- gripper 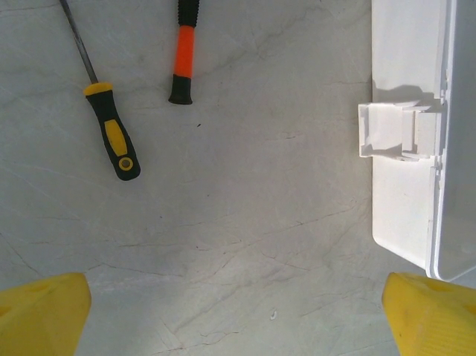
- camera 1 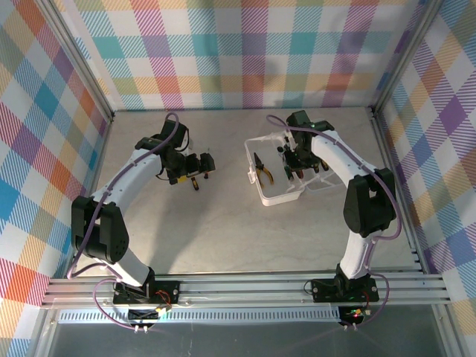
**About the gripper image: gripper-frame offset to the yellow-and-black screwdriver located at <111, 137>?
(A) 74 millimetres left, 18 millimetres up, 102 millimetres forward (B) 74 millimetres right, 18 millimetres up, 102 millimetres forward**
A

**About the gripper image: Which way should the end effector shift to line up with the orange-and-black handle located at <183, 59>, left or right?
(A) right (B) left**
B

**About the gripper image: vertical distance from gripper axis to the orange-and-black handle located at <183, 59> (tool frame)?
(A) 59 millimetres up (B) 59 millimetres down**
A

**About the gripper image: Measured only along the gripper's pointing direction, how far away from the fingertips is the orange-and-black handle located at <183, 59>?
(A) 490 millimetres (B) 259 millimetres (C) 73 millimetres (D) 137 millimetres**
D

